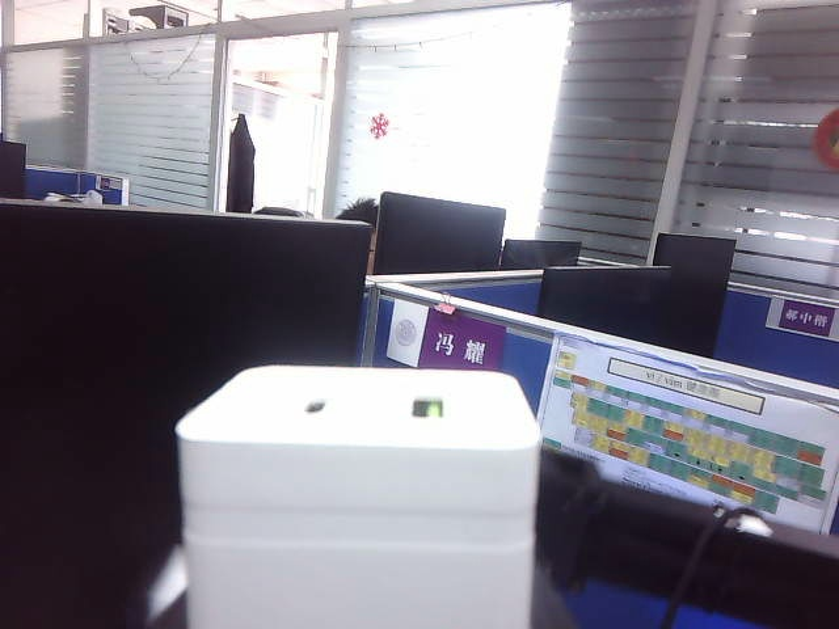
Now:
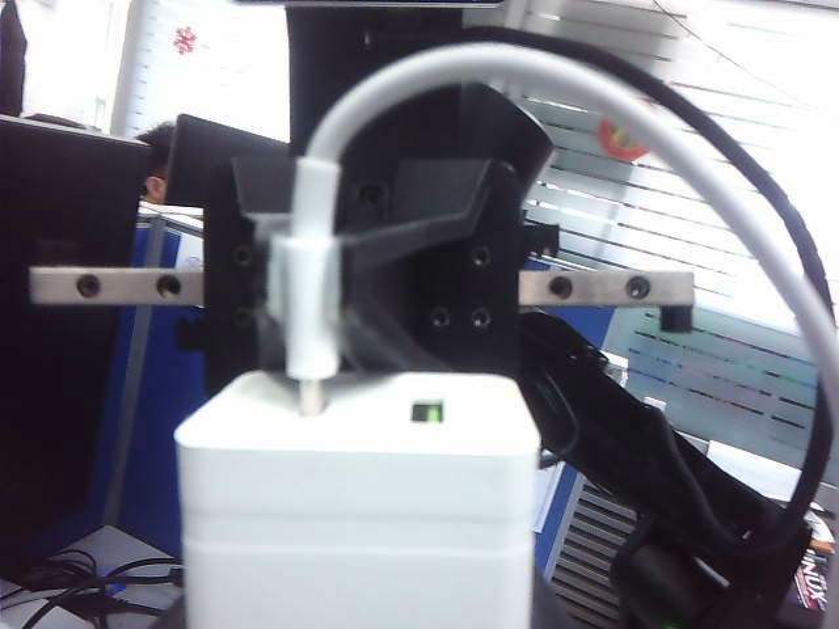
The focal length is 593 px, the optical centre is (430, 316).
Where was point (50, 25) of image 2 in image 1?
[270, 131]
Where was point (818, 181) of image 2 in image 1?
out of view
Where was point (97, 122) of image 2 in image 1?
[309, 208]
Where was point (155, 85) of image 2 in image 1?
[356, 169]
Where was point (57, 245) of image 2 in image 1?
[299, 319]
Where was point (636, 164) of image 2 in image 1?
out of view
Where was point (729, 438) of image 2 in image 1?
out of view
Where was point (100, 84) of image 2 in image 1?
[312, 175]
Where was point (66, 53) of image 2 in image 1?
[284, 153]
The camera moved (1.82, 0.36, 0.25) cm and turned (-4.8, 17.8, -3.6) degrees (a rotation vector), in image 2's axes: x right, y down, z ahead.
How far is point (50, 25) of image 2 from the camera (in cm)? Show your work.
Same point in image 1: (270, 131)
Lens distortion: small
Without the rotation = (270, 131) rotated by (4.8, -17.8, 3.6) degrees = (53, 24)
Disparity in x = 53 - 50 = 3 px, too small to triangulate
Estimated depth ≈ 225.9 cm
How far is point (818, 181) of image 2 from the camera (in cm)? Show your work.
Same point in image 1: out of view, so can't triangulate
Estimated depth ≈ 159.9 cm
